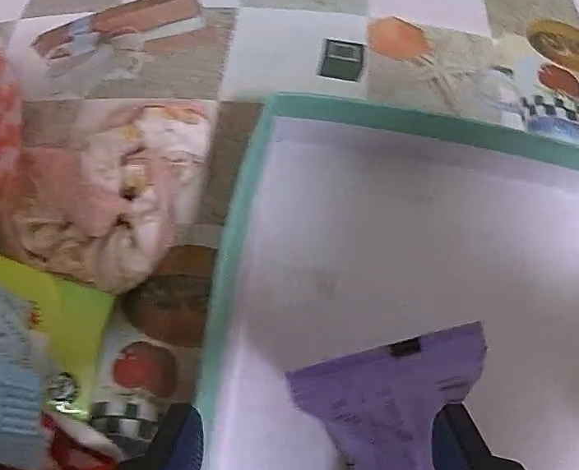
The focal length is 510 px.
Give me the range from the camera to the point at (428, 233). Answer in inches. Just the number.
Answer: 7.7
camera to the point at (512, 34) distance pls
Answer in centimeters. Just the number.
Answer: 24.5
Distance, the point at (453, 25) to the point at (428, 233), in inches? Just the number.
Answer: 5.0
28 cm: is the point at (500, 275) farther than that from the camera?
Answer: no
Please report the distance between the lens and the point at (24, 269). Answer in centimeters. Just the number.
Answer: 15.6
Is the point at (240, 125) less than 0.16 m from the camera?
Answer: no
